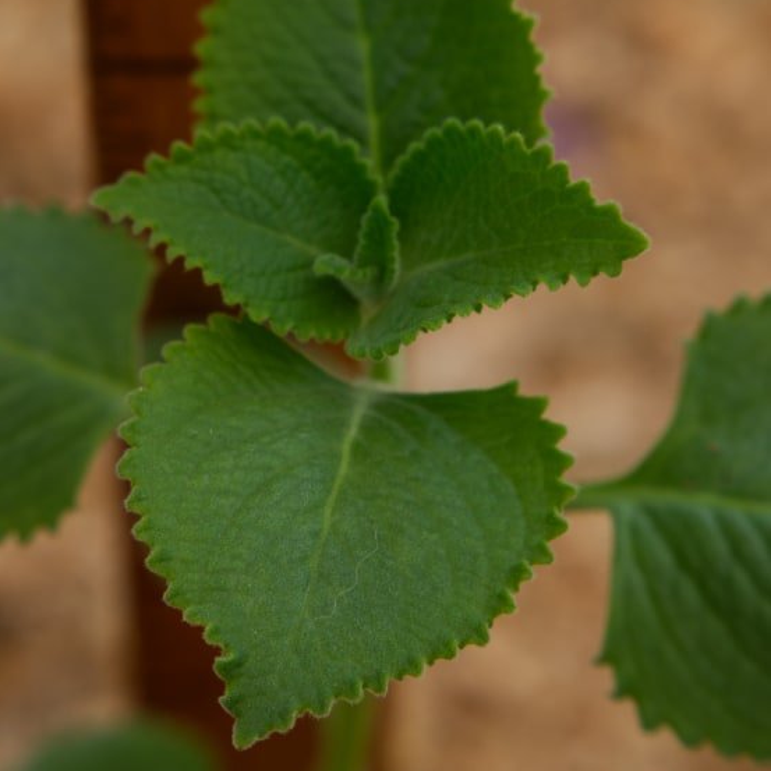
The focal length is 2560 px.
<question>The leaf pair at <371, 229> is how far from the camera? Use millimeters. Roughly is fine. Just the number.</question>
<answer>282</answer>
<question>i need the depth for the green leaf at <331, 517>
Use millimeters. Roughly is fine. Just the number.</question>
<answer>259</answer>
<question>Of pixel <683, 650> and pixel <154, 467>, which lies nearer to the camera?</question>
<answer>pixel <154, 467></answer>
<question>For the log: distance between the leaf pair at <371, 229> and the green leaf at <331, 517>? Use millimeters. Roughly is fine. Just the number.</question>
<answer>38</answer>
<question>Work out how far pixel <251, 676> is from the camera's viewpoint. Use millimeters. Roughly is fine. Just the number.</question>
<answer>246</answer>
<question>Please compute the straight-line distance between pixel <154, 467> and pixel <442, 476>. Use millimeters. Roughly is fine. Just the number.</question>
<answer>32</answer>
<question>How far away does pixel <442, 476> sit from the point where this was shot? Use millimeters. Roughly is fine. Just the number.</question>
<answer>269</answer>
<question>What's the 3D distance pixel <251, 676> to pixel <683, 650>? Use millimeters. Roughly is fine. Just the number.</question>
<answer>70</answer>
